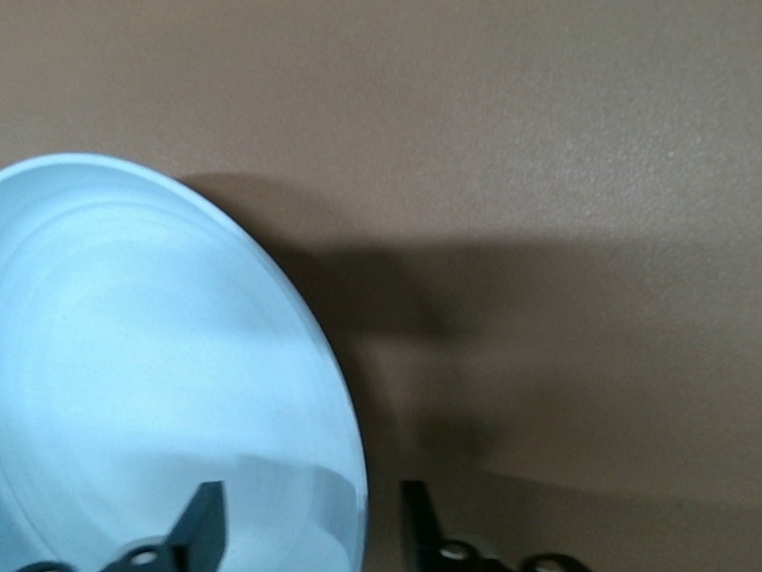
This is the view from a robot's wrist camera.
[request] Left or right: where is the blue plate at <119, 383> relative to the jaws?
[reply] left
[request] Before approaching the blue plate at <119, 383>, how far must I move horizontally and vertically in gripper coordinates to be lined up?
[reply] Left: 7.6 centimetres, then up: 3.1 centimetres
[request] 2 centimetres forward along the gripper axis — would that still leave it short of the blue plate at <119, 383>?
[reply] Yes
